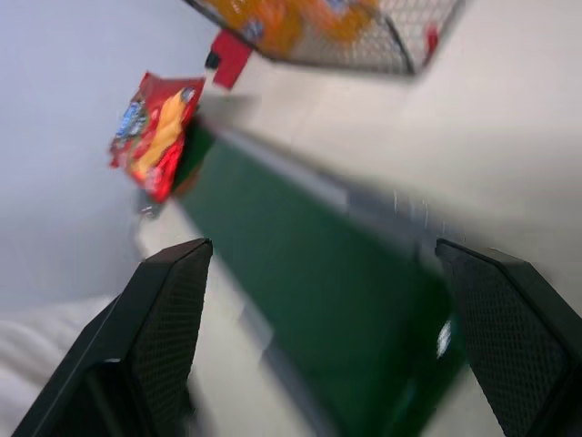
Locate a red bag and estimate the distance from the camera (cm). If something is missing from the image, reply "can't see it".
=> [155, 135], 47.0 cm
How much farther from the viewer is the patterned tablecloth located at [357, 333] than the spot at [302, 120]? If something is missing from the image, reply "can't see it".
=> can't see it
